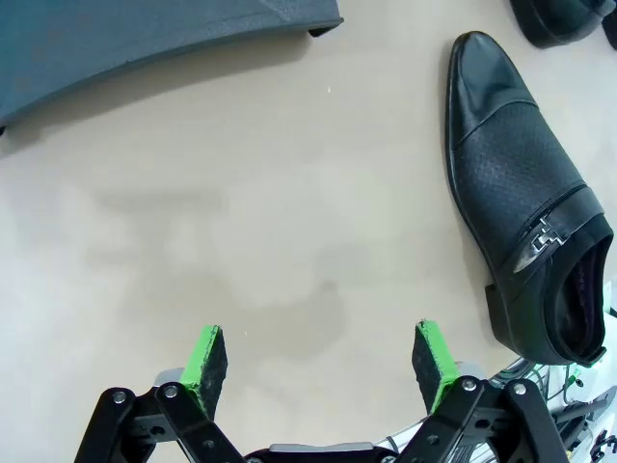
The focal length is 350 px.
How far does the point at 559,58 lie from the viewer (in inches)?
10.69

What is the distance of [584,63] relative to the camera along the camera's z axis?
28.5cm

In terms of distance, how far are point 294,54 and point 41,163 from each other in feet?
0.59

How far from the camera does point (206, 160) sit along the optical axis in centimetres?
20.2

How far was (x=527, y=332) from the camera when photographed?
21.6cm

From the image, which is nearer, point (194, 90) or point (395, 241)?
point (194, 90)

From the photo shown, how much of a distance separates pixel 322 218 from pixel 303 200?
17mm

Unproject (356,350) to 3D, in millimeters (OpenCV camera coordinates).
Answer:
(35, 83, 240)

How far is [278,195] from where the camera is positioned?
8.47 inches

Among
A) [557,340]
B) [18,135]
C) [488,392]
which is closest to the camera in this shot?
[488,392]

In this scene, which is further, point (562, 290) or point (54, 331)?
point (562, 290)

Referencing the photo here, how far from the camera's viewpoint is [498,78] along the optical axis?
8.46 inches

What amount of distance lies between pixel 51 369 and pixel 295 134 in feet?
0.78

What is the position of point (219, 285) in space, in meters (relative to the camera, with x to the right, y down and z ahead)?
(-0.055, 0.031, 0.212)

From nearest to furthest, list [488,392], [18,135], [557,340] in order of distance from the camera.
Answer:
[488,392], [18,135], [557,340]

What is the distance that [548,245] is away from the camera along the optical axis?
187mm

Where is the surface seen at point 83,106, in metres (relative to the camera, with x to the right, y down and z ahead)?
(-0.142, -0.081, 0.178)

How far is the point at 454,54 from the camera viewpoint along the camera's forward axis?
0.728 feet

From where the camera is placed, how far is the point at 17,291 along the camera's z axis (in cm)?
17.6

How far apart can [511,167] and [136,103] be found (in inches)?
9.78

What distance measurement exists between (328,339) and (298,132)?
140 mm

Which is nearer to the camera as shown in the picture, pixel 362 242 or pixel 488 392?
pixel 488 392

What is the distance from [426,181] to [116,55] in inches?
8.34
